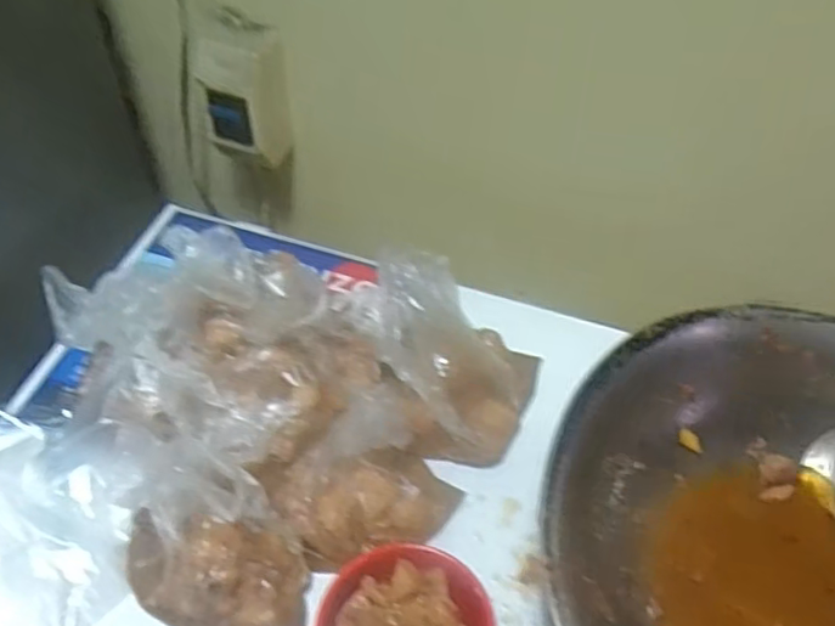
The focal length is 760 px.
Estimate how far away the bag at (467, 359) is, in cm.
67.3
